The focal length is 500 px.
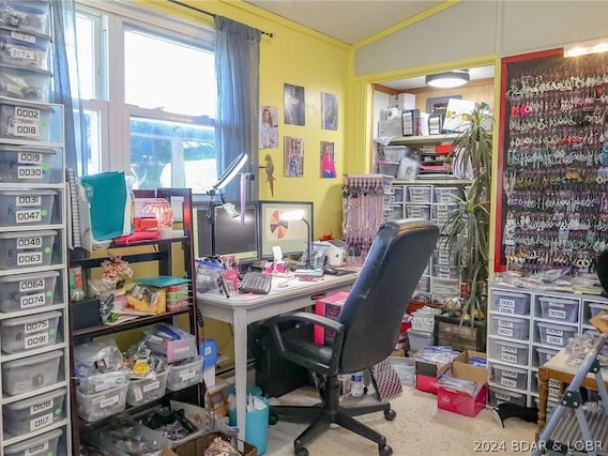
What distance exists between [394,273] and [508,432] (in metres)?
1.18

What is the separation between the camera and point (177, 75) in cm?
292

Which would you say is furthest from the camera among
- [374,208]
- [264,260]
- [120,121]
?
[374,208]

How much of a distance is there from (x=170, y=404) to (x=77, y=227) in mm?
1030

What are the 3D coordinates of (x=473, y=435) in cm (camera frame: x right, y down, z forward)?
(87, 106, 256)

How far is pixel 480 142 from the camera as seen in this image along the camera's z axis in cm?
344

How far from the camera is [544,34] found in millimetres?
3065

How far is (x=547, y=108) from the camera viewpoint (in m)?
3.04

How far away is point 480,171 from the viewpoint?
11.5ft

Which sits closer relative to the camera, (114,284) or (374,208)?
(114,284)

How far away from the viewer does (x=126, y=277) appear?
241 centimetres

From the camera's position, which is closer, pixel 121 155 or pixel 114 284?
pixel 114 284

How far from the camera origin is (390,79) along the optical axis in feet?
12.6

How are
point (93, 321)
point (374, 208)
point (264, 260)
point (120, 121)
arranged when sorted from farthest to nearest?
point (374, 208) > point (264, 260) > point (120, 121) > point (93, 321)

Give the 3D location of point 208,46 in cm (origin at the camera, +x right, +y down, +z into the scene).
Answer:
(-58, -109, 299)

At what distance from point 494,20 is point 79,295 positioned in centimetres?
299

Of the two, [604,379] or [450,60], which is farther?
[450,60]

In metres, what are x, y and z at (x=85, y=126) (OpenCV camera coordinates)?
(-1.01, -0.47, 2.28)

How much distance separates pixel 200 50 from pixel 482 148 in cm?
197

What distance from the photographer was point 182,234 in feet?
7.79

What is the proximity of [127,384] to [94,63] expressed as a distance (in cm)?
158

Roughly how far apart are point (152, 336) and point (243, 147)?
1.29 m

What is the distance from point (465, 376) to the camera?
301 centimetres
